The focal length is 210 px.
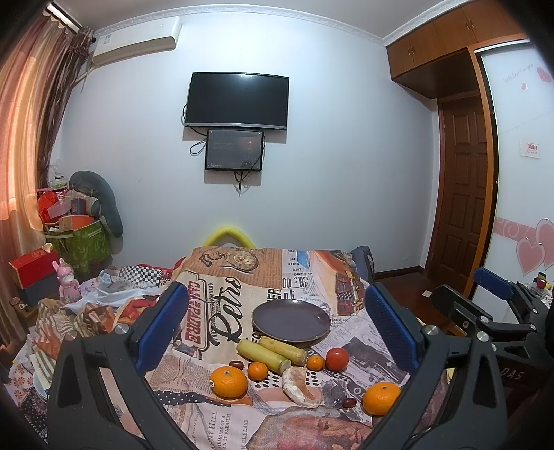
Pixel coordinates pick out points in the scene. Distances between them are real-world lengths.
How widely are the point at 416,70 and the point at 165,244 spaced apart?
2.546m

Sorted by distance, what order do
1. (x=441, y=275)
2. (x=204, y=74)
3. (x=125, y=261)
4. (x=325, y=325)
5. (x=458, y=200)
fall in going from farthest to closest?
(x=441, y=275) → (x=458, y=200) → (x=125, y=261) → (x=204, y=74) → (x=325, y=325)

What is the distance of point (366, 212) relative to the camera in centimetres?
174.0

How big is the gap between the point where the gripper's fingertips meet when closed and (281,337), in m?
0.345

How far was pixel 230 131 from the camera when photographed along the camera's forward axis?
1.317 meters

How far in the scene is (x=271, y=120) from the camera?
1363 mm

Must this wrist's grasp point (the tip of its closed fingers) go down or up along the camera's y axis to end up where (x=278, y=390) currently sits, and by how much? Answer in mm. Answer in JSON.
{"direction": "down", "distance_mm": 253}

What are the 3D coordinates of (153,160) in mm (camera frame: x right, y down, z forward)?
(-897, -450, 1313)

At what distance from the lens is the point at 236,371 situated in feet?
0.944

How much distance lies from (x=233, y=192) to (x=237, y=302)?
1051 mm

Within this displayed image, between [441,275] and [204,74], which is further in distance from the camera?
[441,275]

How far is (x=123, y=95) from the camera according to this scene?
44.35 inches

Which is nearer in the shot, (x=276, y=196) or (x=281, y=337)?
(x=281, y=337)

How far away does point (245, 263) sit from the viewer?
2.538ft

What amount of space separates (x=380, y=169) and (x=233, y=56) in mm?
1547

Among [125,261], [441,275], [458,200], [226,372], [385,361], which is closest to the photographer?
[226,372]

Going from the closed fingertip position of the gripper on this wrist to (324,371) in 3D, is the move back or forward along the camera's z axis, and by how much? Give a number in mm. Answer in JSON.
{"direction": "forward", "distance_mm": 200}

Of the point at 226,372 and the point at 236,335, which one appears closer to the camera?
the point at 226,372

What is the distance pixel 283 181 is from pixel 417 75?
1621 millimetres

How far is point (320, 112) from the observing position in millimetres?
1481

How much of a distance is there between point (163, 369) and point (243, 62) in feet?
5.928

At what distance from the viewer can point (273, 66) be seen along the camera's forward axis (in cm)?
132.9

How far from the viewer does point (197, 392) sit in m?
0.245

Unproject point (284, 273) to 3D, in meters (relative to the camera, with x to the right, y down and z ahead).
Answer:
(0.025, 0.183, 0.759)

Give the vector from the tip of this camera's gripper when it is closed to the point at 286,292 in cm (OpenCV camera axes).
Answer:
(3.0, 18.3, 51.4)

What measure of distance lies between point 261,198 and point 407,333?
1.497 metres

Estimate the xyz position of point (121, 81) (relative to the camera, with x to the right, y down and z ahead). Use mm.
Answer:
(-1276, -1155, 1086)
